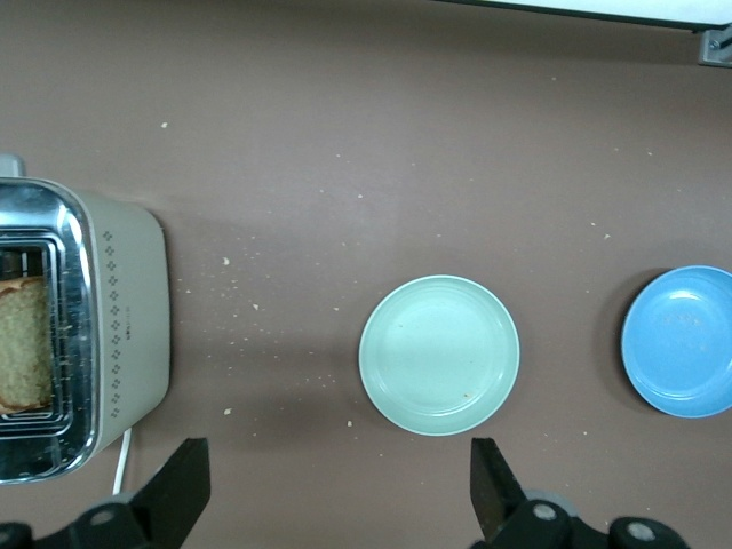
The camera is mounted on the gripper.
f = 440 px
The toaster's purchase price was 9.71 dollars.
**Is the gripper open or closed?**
It's open.

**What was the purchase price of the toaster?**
9.71 dollars

**How far to the left or right of where the gripper is pointing is the pale green plate located at <440, 356> in inches? Format: JSON Use signs: + is left.**
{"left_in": -3.9}

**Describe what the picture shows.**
A toaster with a slice of bread in it sits on a crumb-strewn brown surface beside a pale green plate and a blue plate, with two black gripper fingers at the bottom edge.

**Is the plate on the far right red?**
No, it's blue.

**How far is it from the fingertips to the toaster located at <120, 321> in inches? Format: JSON**
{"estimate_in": 12.6}

